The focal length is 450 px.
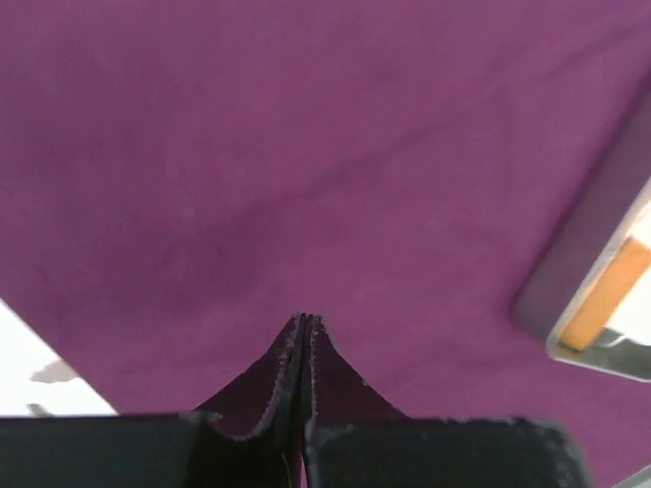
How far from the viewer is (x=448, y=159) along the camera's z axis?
0.18m

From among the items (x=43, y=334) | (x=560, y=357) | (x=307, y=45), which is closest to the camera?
(x=307, y=45)

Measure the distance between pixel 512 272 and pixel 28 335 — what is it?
0.668ft

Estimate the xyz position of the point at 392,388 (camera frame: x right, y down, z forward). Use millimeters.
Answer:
(33, 71, 221)

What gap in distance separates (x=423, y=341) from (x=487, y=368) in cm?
4.6

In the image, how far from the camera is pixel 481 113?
6.76 inches

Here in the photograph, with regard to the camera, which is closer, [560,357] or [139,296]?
[139,296]

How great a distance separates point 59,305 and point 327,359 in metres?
0.12

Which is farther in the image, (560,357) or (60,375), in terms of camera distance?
(560,357)

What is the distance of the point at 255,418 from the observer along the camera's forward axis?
71 mm

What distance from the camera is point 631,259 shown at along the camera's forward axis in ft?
0.66

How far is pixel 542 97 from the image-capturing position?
0.17 metres

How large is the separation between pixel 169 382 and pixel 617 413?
0.27 metres

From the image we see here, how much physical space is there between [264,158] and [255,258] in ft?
0.13

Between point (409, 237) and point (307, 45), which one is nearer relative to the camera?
point (307, 45)

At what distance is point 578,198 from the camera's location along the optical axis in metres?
0.20

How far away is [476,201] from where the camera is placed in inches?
7.38

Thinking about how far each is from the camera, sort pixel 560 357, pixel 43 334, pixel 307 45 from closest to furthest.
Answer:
pixel 307 45, pixel 43 334, pixel 560 357

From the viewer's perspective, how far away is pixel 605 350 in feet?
0.78

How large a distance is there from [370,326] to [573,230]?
105 millimetres

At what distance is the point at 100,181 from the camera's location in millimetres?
151

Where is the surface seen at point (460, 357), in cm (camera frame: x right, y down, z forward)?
(6.8, 5.7, 22.3)

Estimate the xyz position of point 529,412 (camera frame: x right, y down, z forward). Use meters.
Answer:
(0.118, 0.098, 0.255)
